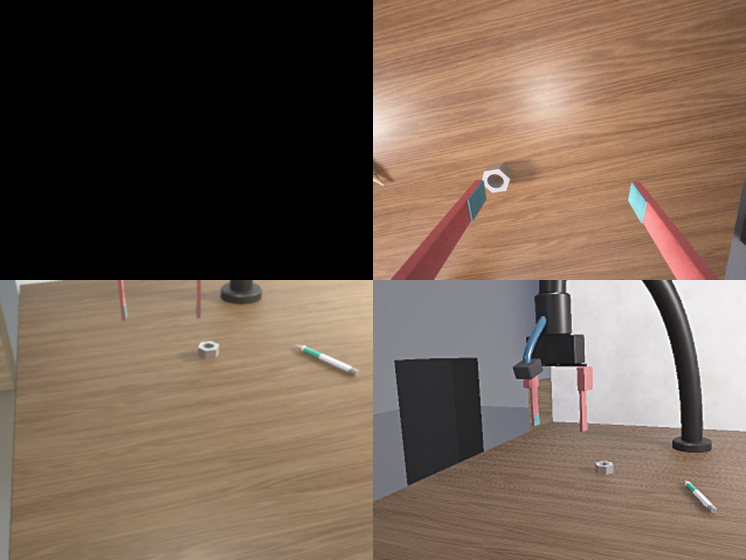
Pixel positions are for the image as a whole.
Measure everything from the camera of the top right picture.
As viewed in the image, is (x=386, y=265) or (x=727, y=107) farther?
(x=386, y=265)

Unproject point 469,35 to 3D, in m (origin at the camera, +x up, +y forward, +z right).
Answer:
(0.105, 0.171, -0.091)

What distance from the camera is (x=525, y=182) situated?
233 mm

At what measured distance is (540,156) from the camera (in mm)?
219

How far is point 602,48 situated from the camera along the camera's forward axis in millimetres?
176

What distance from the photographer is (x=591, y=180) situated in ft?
0.762

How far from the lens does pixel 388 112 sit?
0.198 metres

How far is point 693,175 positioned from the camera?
9.07 inches

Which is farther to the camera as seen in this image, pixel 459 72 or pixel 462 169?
pixel 462 169

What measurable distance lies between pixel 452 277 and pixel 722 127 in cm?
47.7

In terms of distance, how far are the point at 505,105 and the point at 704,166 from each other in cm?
26.7

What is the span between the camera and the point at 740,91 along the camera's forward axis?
19.2 cm

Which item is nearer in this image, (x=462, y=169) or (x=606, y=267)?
(x=462, y=169)

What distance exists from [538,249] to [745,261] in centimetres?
182.9

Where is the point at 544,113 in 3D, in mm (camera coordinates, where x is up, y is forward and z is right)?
(31, 200, -17)

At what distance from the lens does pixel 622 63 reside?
18.1 centimetres

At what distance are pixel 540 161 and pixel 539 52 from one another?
12.8 centimetres

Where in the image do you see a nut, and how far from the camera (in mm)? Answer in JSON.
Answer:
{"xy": [494, 182], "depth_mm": 224}
